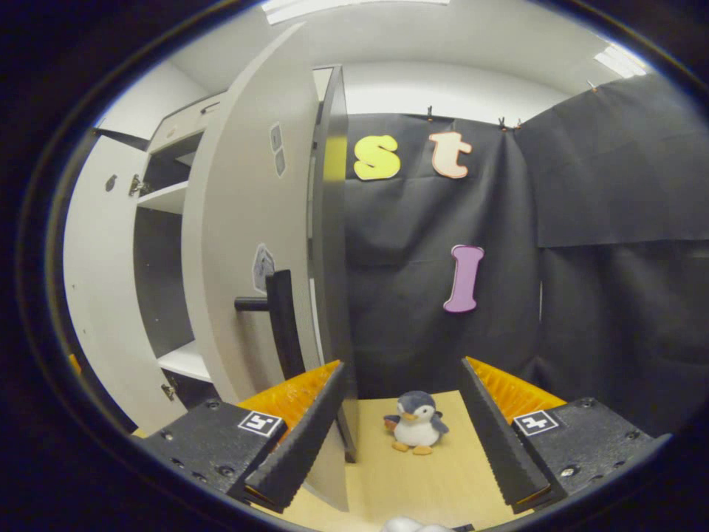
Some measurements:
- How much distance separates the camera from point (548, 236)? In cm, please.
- 69.7 cm
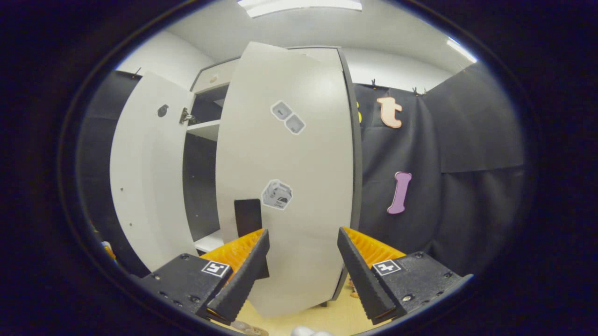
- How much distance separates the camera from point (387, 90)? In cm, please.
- 82.5 cm
